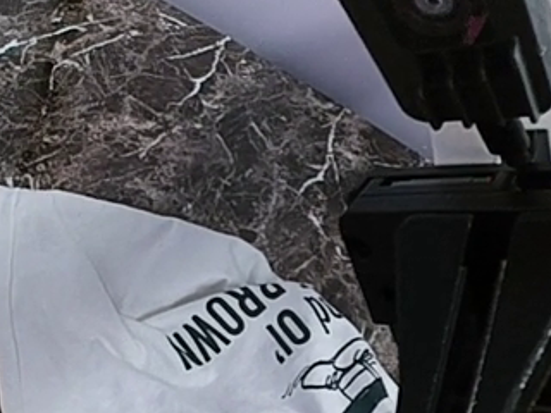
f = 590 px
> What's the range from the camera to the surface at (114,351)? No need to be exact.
Approx. 36 centimeters.
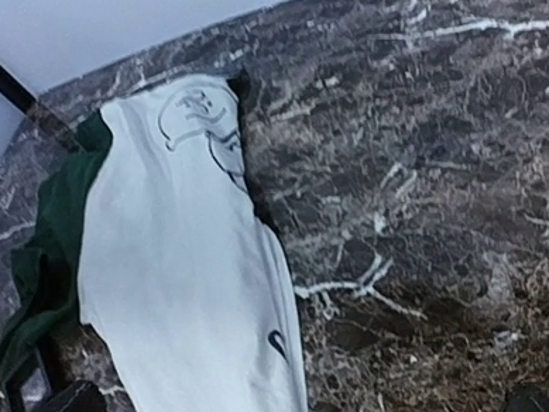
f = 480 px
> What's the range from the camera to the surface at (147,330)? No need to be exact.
Approx. 36 centimeters.
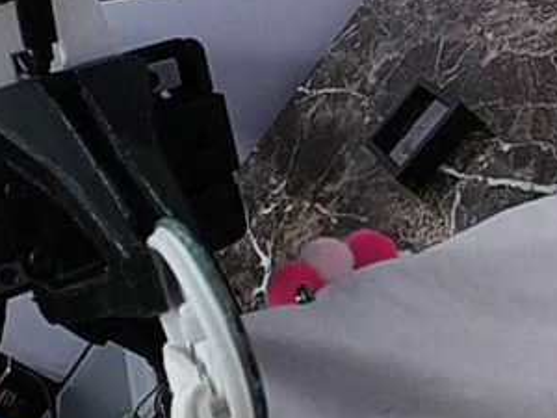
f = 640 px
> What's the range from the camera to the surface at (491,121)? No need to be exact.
Approx. 40 centimeters.
